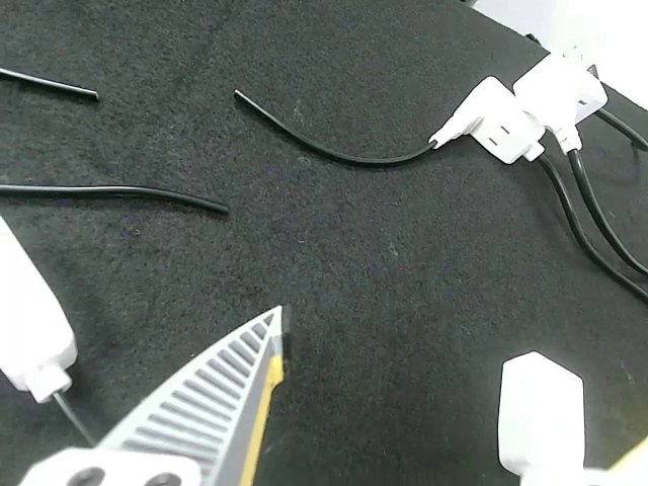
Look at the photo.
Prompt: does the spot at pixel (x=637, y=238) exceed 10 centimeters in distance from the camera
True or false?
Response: True

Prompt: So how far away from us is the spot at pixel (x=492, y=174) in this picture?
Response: 27.9 centimeters

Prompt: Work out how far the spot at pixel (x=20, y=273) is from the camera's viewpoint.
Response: 13.6 centimeters

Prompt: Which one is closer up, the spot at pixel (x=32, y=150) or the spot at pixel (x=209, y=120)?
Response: The spot at pixel (x=32, y=150)

